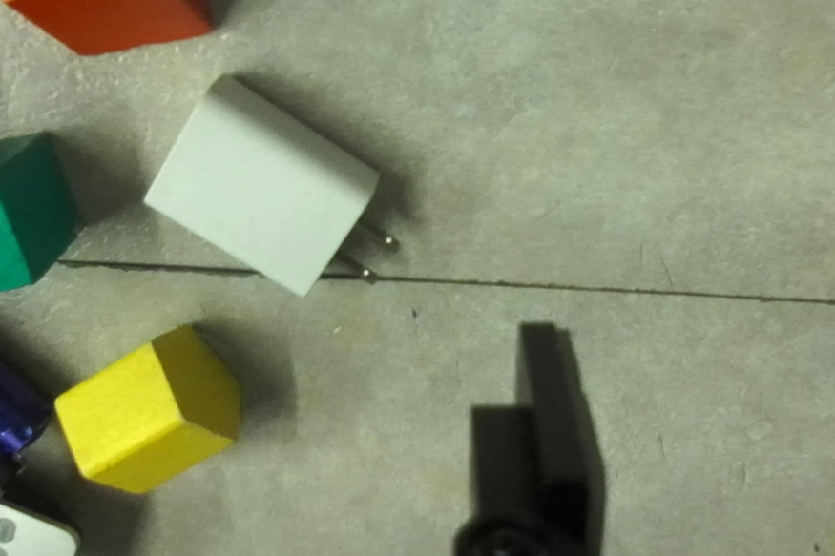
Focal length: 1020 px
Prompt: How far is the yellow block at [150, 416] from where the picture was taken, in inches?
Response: 11.8in, roughly.

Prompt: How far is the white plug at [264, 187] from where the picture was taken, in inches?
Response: 11.0in, roughly.

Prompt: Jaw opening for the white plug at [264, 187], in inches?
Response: About 2.1in.

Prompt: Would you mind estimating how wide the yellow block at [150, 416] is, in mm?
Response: Close to 53mm.

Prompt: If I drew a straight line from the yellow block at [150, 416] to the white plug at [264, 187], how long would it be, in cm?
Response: I get 7.7cm.

